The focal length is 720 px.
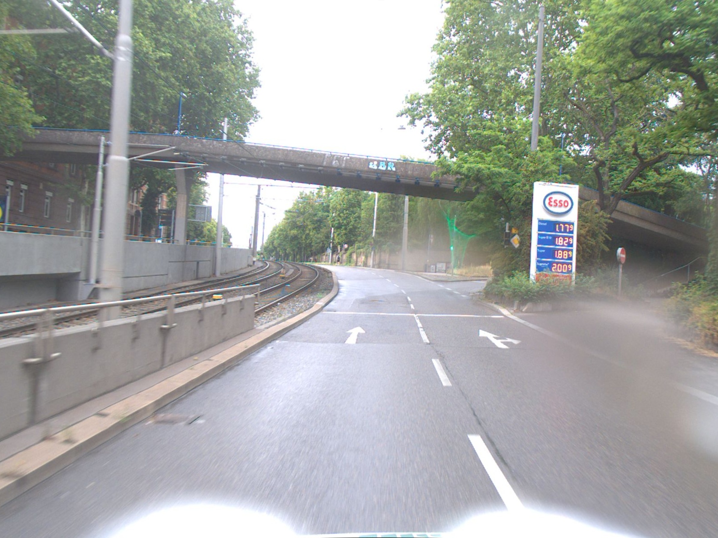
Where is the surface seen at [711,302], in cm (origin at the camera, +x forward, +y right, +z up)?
(1489, 734, -66)

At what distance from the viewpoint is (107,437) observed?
6173mm

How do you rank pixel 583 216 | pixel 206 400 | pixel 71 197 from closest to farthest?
pixel 206 400
pixel 583 216
pixel 71 197

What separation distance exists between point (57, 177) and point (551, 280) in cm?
4433

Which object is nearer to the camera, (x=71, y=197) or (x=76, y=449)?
(x=76, y=449)

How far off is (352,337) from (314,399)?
25.1 feet

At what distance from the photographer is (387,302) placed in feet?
102

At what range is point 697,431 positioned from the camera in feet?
23.8

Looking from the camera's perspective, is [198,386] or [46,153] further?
[46,153]

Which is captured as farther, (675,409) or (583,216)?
(583,216)

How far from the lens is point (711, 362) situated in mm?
12669

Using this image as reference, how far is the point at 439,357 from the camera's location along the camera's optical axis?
12.8 metres

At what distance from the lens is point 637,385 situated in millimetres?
10261

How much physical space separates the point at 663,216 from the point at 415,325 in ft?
86.3

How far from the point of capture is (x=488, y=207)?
31872 millimetres

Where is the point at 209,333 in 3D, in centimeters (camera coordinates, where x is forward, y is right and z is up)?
(1181, -241, -100)

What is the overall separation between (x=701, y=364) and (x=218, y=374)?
8.22m

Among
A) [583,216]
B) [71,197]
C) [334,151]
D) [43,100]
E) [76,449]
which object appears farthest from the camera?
[71,197]

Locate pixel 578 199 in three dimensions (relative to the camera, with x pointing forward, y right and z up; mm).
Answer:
(31819, 9711, 2948)

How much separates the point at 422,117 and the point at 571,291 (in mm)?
15830

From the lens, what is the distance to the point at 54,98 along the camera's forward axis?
153 feet

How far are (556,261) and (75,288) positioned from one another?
59.3 feet

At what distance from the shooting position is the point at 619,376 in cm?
1105
